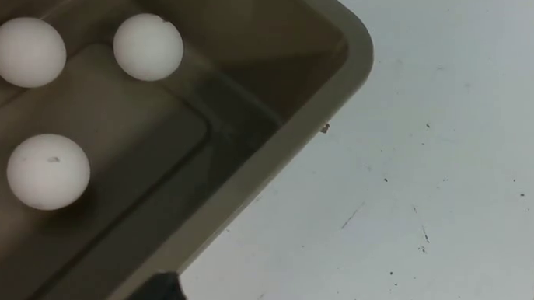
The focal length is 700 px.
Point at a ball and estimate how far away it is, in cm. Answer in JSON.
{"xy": [48, 172], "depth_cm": 36.1}
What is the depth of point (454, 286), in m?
0.416
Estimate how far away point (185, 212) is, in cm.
40.7
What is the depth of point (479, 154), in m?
0.465
